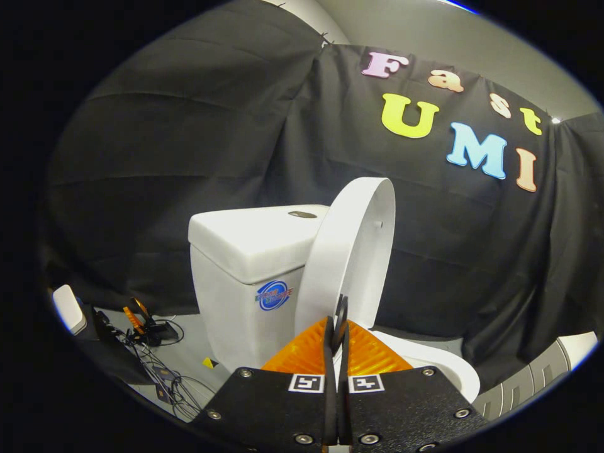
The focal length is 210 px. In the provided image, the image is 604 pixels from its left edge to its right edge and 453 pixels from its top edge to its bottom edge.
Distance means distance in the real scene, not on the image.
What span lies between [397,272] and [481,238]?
0.49 metres

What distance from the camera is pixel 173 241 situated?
2.414 feet

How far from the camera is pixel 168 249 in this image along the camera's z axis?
72.2cm

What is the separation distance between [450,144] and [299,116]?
0.81 m

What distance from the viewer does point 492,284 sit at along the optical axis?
70.4 cm

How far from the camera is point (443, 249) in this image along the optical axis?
2.632 ft

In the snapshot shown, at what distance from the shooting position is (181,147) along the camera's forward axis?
652 mm

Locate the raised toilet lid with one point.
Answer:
(351, 251)

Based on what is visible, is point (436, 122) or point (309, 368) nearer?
point (309, 368)

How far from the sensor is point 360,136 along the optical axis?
92.9 centimetres

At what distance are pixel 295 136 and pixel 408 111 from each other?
2.168ft

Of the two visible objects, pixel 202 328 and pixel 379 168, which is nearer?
pixel 202 328

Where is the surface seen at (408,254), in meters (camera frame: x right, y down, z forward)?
(0.494, 0.150, 0.863)

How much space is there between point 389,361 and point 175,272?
3.017ft

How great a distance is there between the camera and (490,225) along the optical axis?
70.4 centimetres

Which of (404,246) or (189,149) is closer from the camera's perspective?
(189,149)

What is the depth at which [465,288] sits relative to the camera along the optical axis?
2.501ft

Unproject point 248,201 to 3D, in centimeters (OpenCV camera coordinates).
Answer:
(-25.4, -13.6, 93.7)
